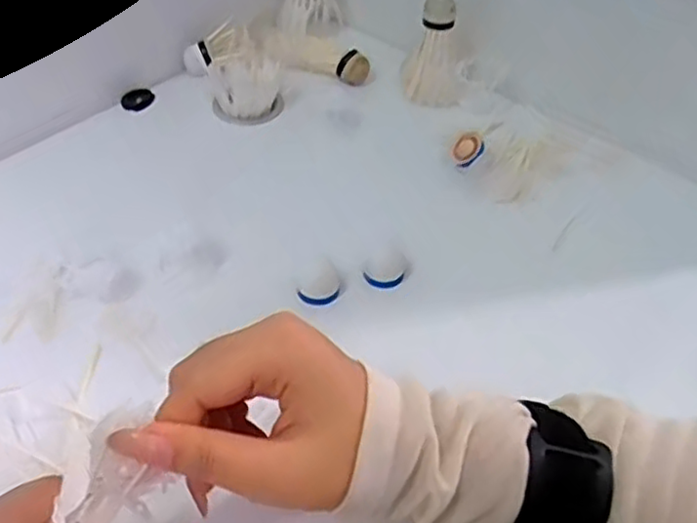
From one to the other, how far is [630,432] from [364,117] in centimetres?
34.4

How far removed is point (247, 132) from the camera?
1.753 feet

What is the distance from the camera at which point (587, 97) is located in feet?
1.798

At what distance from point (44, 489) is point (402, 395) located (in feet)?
0.458

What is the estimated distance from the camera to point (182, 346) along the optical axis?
408 millimetres

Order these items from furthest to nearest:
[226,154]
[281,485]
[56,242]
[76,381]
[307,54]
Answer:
1. [307,54]
2. [226,154]
3. [56,242]
4. [76,381]
5. [281,485]

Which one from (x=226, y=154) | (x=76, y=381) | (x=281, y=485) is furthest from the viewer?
(x=226, y=154)

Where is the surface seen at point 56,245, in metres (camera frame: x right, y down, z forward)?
(-0.187, -0.010, 0.444)

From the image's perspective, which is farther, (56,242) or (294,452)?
(56,242)

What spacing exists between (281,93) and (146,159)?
0.465 feet

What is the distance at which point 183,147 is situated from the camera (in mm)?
516

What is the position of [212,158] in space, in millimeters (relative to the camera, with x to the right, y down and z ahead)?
(-99, -75, 508)

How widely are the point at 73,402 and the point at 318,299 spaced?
0.150 meters

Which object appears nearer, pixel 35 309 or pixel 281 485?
pixel 281 485

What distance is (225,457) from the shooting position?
25.9 centimetres

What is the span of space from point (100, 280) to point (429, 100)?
1.016ft

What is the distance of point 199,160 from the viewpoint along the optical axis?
504 mm

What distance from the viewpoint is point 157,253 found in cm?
43.8

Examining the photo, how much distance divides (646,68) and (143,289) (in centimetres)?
38.7

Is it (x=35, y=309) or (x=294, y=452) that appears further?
(x=35, y=309)

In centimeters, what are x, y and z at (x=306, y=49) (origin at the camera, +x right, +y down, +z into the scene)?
(-3.8, -19.1, 62.6)

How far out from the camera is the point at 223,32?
2.007ft

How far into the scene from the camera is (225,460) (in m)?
0.259
